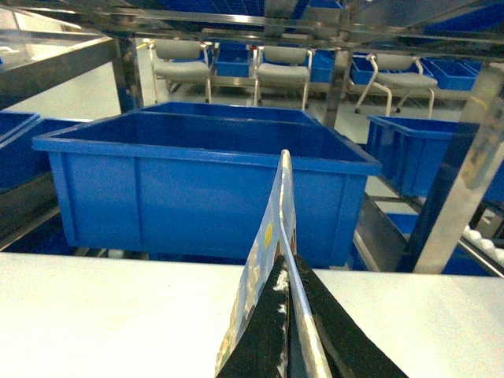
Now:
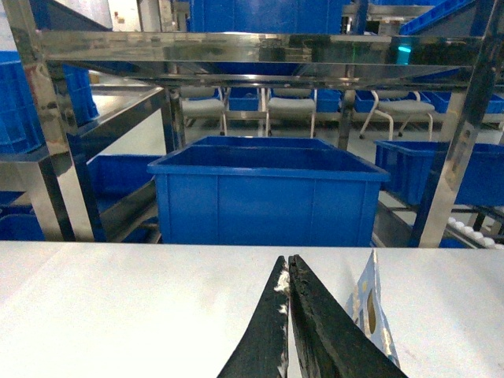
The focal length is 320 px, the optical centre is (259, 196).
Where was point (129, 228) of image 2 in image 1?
[42, 218]
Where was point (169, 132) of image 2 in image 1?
[123, 95]
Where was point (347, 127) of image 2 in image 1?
[337, 99]
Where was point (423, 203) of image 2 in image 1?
[427, 207]
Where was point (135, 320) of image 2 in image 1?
out of view
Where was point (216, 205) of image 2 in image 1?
[136, 199]
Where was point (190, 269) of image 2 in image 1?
[75, 300]
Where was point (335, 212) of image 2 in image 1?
[302, 214]
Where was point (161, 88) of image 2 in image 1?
[109, 38]
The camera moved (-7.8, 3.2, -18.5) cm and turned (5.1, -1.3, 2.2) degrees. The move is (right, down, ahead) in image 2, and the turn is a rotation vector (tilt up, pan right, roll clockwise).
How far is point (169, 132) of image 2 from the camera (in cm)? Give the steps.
In image 1: (123, 95)
Lens distortion: small
Corrected for the turn = (123, 95) rotated by (-5.1, 1.3, -2.2) degrees = (131, 131)
Parallax in x = 131 - 169 = -38 px
Pixels from centre = 131 - 259 = -128 px
Depth = (focal length * move right - pixels from centre * move ahead) / parallax = (320 * (-7.8) - (-128) * (-18.5)) / (-38) = (-2496 - 2368) / (-38) = -4864 / (-38) = 128.0 cm
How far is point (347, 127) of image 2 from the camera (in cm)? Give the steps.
In image 1: (337, 99)
Lens distortion: small
Corrected for the turn = (337, 99) rotated by (-5.1, 1.3, -2.2) degrees = (340, 126)
Parallax in x = 340 - 347 = -7 px, too small to triangulate
Depth by eye ~ 122.8 cm
